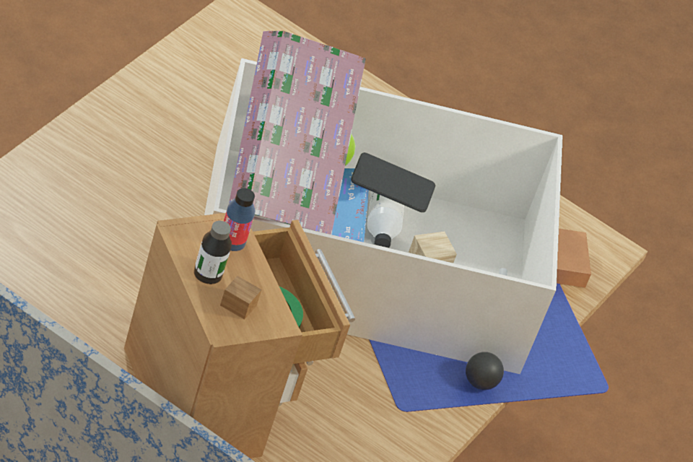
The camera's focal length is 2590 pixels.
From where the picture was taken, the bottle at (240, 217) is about 4.14 m away.
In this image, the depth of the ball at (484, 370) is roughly 4.49 m.
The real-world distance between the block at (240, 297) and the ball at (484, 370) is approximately 0.59 m.
